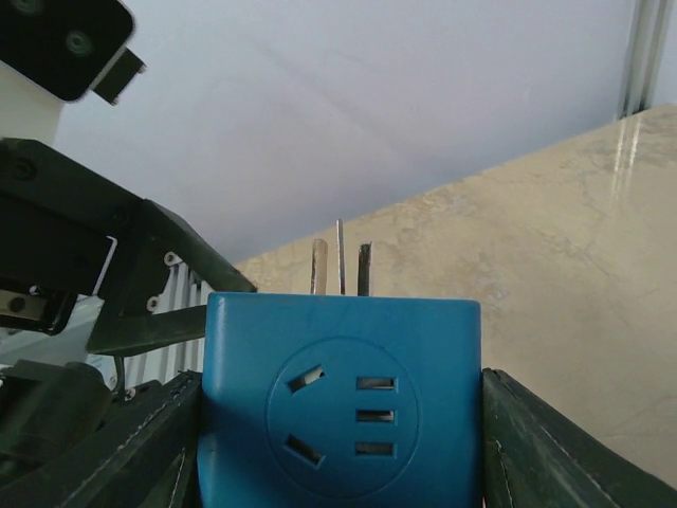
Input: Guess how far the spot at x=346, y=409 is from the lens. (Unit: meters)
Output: Around 0.083 meters.
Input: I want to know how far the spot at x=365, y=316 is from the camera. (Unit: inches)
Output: Looks like 3.4 inches.
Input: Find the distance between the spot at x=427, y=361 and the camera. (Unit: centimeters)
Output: Depth: 8.5 centimeters.
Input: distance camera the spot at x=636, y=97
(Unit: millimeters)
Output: I'd estimate 606 millimeters.
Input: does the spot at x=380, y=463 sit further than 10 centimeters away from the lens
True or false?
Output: False.
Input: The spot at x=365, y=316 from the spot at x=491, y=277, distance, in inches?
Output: Roughly 15.3 inches in a straight line.
